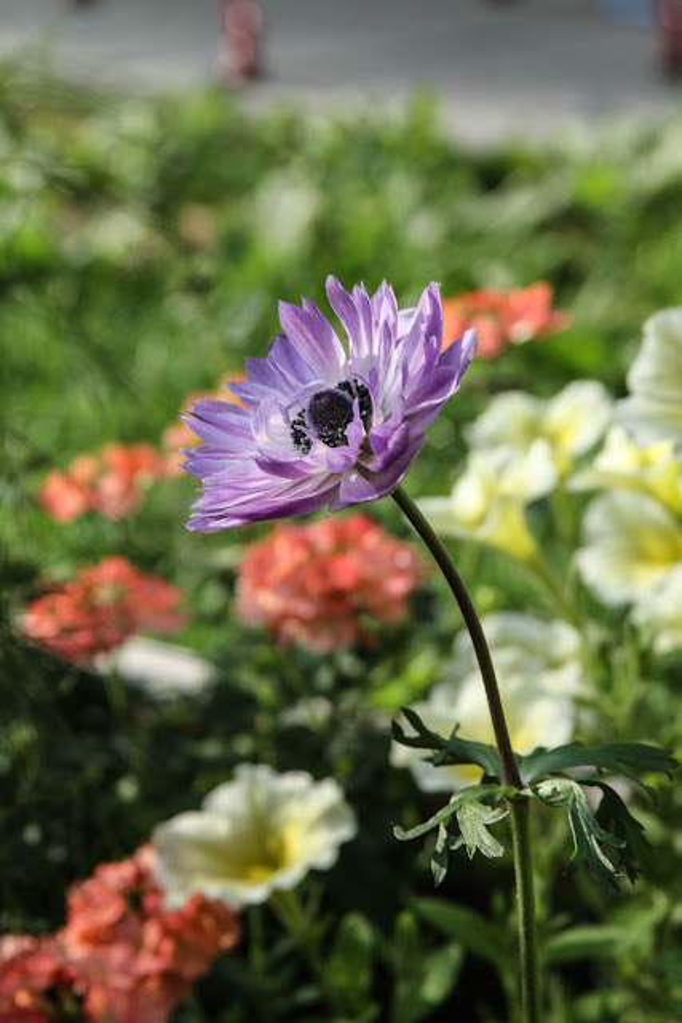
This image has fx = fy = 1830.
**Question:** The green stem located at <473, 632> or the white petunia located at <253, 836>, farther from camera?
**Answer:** white petunia

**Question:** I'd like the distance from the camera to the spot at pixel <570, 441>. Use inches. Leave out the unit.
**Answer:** 24.4

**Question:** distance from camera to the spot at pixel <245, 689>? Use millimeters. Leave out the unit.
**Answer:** 778

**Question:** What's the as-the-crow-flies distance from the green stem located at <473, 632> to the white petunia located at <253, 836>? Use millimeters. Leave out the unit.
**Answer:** 207

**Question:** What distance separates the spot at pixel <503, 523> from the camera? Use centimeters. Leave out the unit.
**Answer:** 58.4

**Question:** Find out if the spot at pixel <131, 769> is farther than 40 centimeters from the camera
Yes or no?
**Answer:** yes

